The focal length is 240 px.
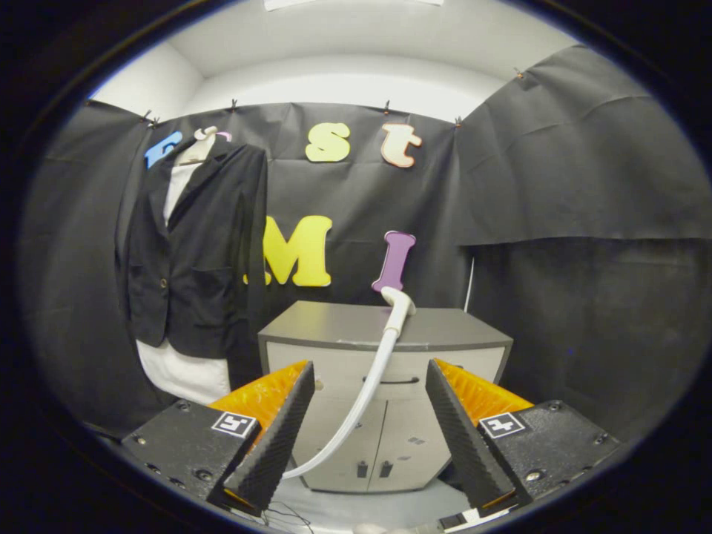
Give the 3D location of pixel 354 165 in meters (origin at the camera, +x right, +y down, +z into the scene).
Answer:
(-0.016, -0.504, 0.945)

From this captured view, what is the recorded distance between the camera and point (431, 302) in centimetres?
95.1

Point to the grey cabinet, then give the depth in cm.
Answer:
(338, 326), 48.9 cm

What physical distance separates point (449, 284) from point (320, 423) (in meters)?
0.76

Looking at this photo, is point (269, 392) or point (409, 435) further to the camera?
point (409, 435)

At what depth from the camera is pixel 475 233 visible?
81.4 centimetres

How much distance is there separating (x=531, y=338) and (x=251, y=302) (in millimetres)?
794

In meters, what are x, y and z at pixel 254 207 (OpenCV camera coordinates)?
(-0.255, -0.170, 0.543)

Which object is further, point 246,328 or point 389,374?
point 246,328

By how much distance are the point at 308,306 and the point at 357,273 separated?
34.7 centimetres

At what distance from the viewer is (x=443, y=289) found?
3.067ft

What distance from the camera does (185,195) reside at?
0.45 metres

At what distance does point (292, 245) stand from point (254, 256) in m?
0.38

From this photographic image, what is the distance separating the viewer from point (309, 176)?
3.004 feet

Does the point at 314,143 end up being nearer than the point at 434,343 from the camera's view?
No

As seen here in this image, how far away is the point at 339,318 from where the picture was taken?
21.66 inches

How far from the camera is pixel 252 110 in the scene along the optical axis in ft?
2.89

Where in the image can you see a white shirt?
(185,377)

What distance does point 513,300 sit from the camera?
65.2cm

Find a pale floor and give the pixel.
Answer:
(368, 508)

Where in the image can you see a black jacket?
(191, 259)
